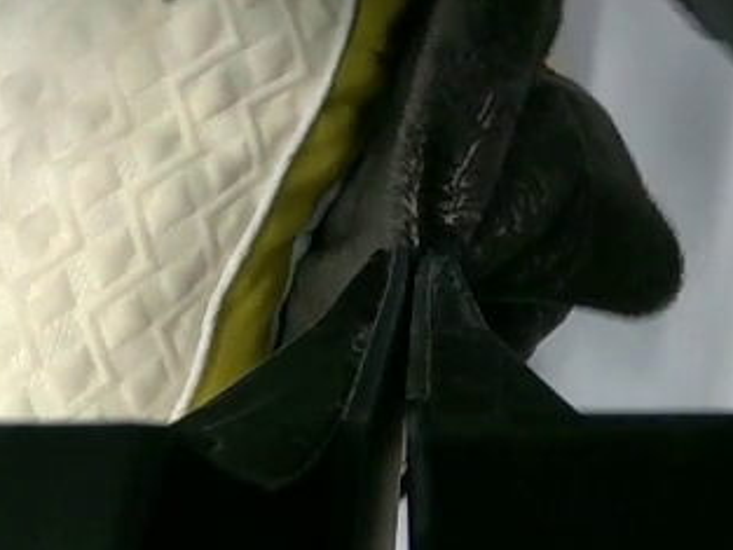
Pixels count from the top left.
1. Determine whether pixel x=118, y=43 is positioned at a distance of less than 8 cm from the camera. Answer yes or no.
no
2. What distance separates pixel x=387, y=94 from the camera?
18.0 cm
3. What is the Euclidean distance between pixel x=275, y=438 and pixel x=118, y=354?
11.4 cm
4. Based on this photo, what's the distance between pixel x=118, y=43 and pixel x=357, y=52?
4.7 cm
